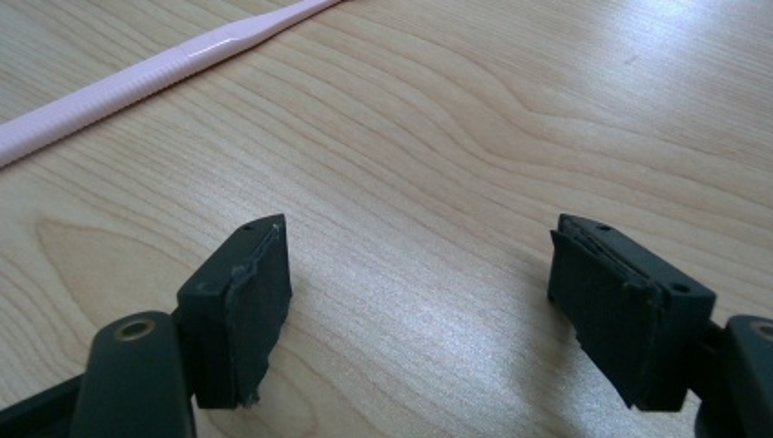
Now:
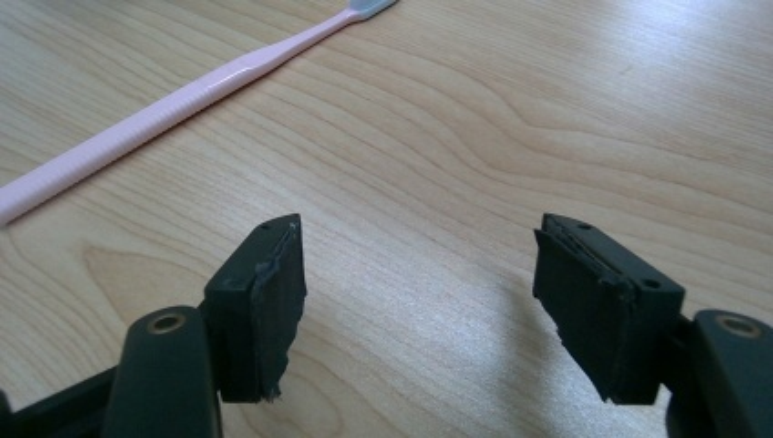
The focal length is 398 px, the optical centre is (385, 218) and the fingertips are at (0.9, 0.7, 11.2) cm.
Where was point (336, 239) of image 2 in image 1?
[319, 221]
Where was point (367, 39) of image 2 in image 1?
[362, 16]
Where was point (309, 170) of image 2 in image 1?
[293, 147]
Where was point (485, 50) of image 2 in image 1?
[486, 33]
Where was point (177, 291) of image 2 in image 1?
[140, 270]
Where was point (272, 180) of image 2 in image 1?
[252, 156]
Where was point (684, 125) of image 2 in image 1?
[690, 117]
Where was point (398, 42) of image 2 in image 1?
[394, 21]
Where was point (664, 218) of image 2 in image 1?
[670, 211]
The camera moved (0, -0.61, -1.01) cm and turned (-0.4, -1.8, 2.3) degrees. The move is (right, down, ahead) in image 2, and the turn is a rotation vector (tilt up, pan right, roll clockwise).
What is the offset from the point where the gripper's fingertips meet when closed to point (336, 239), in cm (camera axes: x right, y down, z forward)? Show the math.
In image 1: (319, 221)
Lens distortion: small
Without the rotation = (319, 221) rotated by (0.4, 1.8, -2.3) degrees = (332, 221)
Disparity in y = 221 - 239 = -18 px
Pixels from centre = 221 - 218 = 3 px
Depth = (focal length · move down - pixels from centre · move ahead) / disparity = (398 · (-0.61) - 3 · (-1.01)) / (-18) = (-242.78 - (-3.03)) / (-18) = -239.75 / (-18) = 13.3 cm
Right of the camera = (x - centre x) · depth / focal length = (336 - 385) · 13.3 / 398 = -1.6 cm
Down from the camera = (y - centre y) · depth / focal length = (239 - 218) · 13.3 / 398 = 0.7 cm
Offset = (right, down, depth) - fingertips = (-1.6, 0.7, 13.3) - (0.9, 0.7, 11.2) = (-2.5, 0.0, 2.1) cm
Between the fingers? no
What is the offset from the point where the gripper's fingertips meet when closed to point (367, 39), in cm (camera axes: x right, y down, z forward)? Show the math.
In image 1: (362, 16)
Lens distortion: small
Without the rotation = (362, 16) rotated by (0.4, 1.8, -2.3) degrees = (366, 14)
Disparity in y = 14 - 39 = -25 px
Pixels from centre = 14 - 218 = -204 px
Depth = (focal length · move down - pixels from centre · move ahead) / disparity = (398 · (-0.61) - (-204) · (-1.01)) / (-25) = (-242.78 - 206.04) / (-25) = -448.82 / (-25) = 18.0 cm
Right of the camera = (x - centre x) · depth / focal length = (367 - 385) · 18.0 / 398 = -0.8 cm
Down from the camera = (y - centre y) · depth / focal length = (39 - 218) · 18.0 / 398 = -8.1 cm
Offset = (right, down, depth) - fingertips = (-0.8, -8.1, 18.0) - (0.9, 0.7, 11.2) = (-1.7, -8.8, 6.8) cm
Between the fingers? no
